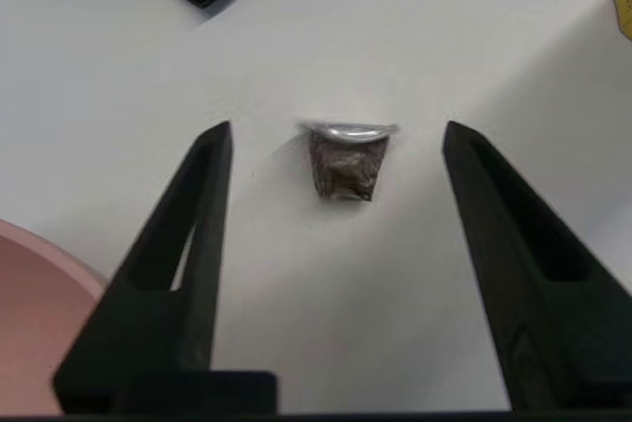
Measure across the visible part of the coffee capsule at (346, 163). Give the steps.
Physical size ≈ 2.8 cm
Opposite edges: (345, 199), (349, 123)
Size in pixels = √((349 − 345)² + (199 − 123)²) = 76 px
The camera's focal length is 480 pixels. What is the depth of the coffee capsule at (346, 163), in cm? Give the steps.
Depth = focal length × physical size / size in pixels = 480 × 2.8 / 76 = 17.7 cm
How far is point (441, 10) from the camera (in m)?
0.20
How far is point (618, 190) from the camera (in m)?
0.17
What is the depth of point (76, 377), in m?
0.07
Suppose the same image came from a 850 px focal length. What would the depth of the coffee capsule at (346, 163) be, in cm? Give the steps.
Depth = focal length × physical size / size in pixels = 850 × 2.8 / 76 = 31.3 cm
